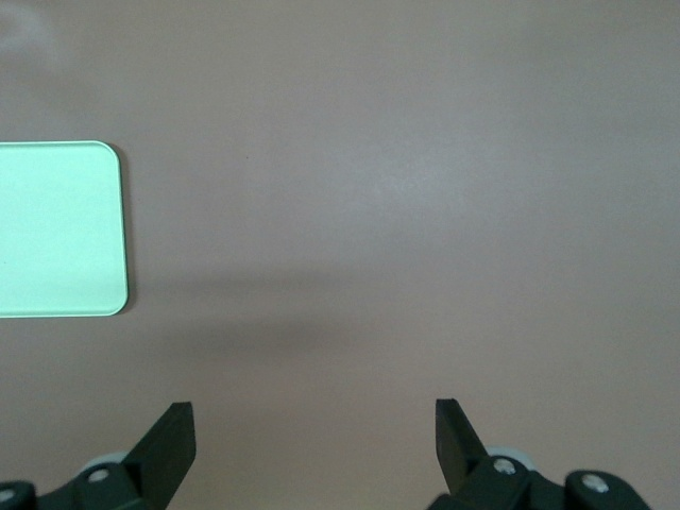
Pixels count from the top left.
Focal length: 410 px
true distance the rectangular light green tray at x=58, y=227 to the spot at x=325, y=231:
41.0 cm
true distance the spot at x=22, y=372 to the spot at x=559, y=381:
85.8 cm
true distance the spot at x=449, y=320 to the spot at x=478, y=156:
25.4 cm
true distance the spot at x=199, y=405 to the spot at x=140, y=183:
36.1 cm
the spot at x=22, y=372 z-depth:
65.3 cm
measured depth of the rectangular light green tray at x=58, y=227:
62.6 cm
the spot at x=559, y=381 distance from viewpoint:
65.0 cm
